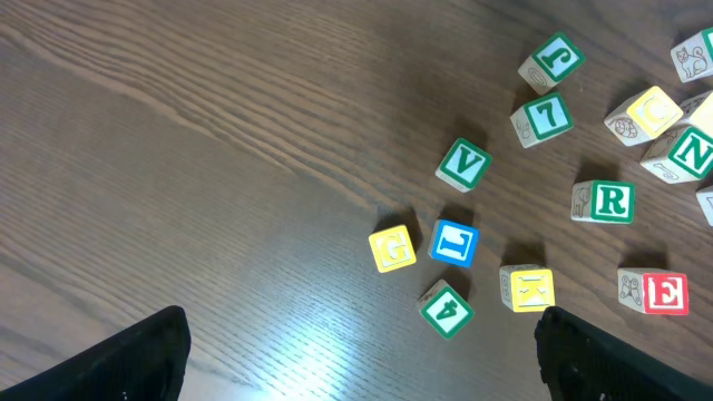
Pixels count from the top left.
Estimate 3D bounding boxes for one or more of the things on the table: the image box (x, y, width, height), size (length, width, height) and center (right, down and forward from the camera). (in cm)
- yellow letter block: [605, 86, 78, 60], [3.5, 3.4, 3.1], [21.7, -6.4, 27.6] cm
- green letter block: [570, 180, 65, 44], [3.5, 2.9, 3.0], [18.7, 0.2, 27.6] cm
- yellow letter block: [500, 264, 56, 49], [3.2, 3.2, 3.0], [13.0, 6.6, 27.8] cm

